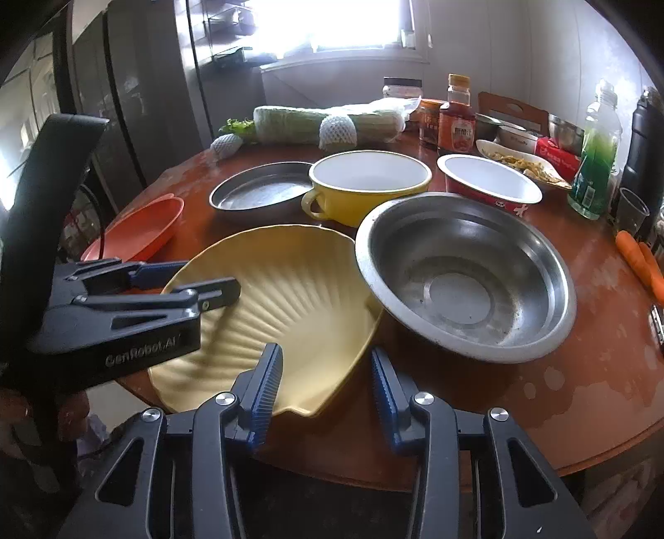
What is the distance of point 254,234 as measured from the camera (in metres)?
0.187

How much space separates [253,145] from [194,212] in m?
0.296

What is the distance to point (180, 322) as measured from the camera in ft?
0.310

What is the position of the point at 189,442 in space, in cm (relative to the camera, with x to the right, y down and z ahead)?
(-4.4, 5.0, 6.1)

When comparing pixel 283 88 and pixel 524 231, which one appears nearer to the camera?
pixel 524 231

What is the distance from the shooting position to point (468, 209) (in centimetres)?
17.1

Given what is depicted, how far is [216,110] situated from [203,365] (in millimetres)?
1112

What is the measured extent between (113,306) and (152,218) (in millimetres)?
253

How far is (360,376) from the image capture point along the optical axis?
132 mm

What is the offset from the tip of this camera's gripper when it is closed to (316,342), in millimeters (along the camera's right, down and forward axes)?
(-7, -3, 14)

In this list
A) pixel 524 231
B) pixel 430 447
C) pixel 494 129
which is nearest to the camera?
pixel 430 447

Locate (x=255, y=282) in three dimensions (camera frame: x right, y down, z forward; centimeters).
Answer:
(-5.1, -0.1, 17.8)

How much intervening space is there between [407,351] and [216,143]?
507mm

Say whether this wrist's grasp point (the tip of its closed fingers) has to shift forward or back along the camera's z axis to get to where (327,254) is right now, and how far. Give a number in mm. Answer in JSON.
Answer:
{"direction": "forward", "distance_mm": 46}

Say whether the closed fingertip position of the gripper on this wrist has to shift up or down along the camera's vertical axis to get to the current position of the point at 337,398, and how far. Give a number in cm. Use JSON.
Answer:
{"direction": "down", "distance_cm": 2.4}

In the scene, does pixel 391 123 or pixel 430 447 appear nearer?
pixel 430 447

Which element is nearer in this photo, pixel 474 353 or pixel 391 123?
pixel 474 353

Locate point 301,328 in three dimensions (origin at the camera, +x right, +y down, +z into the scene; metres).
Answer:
(-0.016, 0.027, 0.152)

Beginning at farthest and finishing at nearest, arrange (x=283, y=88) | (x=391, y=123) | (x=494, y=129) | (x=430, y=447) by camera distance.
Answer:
(x=283, y=88)
(x=494, y=129)
(x=391, y=123)
(x=430, y=447)

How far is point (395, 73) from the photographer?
0.966 metres

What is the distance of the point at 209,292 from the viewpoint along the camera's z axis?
5.74 inches

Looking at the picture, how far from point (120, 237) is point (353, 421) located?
1.148 feet

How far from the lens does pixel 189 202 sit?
1.053 feet

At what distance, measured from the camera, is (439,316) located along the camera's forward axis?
0.498 ft

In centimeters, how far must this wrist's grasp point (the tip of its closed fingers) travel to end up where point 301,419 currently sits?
3.8

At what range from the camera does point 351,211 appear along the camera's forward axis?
0.197m

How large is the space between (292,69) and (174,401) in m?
1.557
